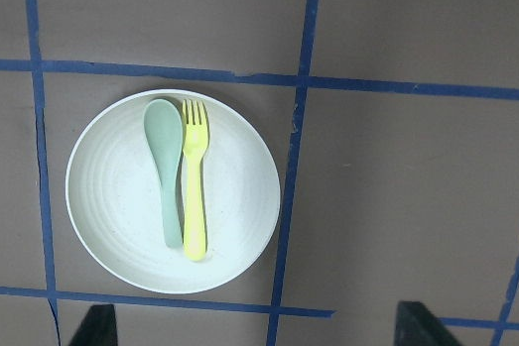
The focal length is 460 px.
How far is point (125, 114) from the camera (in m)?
0.431
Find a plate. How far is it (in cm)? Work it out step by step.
Pixel: (112, 187)
Edges: (65, 191), (279, 191)
Size in the image = 279 - 65 = 214 px
True size ~ 20.3 cm
Depth = focal length * true size / size in the image = 460 * 20.3 / 214 = 43.6 cm
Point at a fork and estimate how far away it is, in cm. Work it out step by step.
Pixel: (194, 116)
Edges: (195, 101), (195, 260)
Size in the image = 260 - 101 = 159 px
True size ~ 15.5 cm
Depth = focal length * true size / size in the image = 460 * 15.5 / 159 = 44.8 cm
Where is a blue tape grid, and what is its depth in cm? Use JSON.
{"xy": [303, 81], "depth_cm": 41.5}
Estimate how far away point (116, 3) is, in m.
0.399
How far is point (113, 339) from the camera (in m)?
0.141
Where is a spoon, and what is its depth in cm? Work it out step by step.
Pixel: (161, 121)
Edges: (160, 100), (178, 246)
Size in the image = sqrt((178 - 160)**2 + (246 - 100)**2) = 147 px
True size ~ 14.4 cm
Depth = focal length * true size / size in the image = 460 * 14.4 / 147 = 45.1 cm
